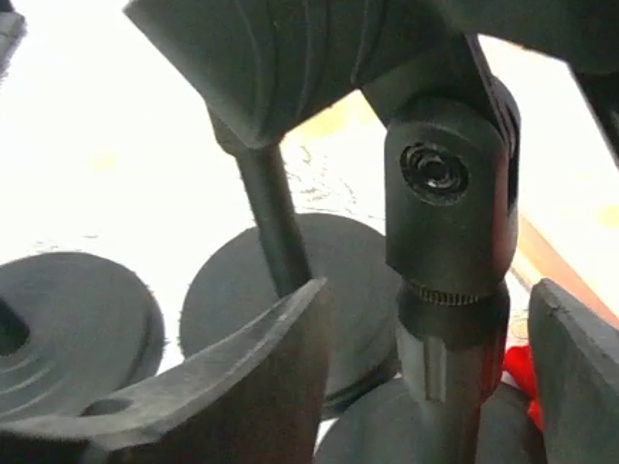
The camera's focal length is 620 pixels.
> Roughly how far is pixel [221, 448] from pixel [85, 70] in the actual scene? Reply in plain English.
Looks like 44.4 cm.
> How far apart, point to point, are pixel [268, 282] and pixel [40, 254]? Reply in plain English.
12.0 cm or so.
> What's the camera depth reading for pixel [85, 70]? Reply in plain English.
I'd say 47.5 cm.
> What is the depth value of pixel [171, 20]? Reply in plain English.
That's 8.5 cm.
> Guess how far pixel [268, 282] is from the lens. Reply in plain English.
Approximately 29.5 cm.
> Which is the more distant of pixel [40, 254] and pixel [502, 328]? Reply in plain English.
My answer is pixel [40, 254].
